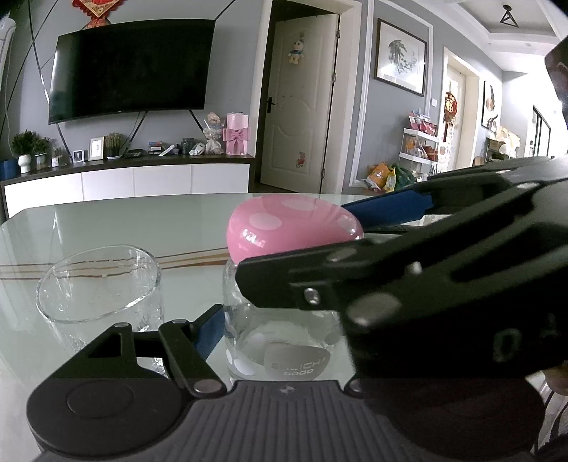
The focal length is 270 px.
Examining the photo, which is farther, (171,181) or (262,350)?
(171,181)

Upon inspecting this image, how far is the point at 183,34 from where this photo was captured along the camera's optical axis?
3.901ft

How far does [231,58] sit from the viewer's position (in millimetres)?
1459

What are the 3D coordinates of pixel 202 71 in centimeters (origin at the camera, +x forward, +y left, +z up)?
(135.7, 53.3, 111.0)

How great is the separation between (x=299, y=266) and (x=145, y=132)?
6.208ft

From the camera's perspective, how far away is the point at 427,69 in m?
1.82

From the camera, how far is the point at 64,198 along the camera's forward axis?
3.881 feet

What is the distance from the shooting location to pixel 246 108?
65.39 inches

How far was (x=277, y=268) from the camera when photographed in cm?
8.5

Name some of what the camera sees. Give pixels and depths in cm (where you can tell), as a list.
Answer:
- glass table (141, 220)
- clear glass bottle (284, 341)
- empty drinking glass (95, 284)
- pink dotted cap (294, 227): 10.0 cm

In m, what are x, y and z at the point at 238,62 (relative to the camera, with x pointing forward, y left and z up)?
(1.485, 0.336, 1.274)

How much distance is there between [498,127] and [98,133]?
14.188ft

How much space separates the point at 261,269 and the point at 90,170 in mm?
1657

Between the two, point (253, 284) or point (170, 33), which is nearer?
point (253, 284)

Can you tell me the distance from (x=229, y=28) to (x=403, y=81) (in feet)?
4.87

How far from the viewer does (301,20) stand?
1778mm

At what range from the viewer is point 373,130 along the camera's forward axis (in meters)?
1.92

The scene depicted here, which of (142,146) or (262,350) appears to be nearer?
(262,350)
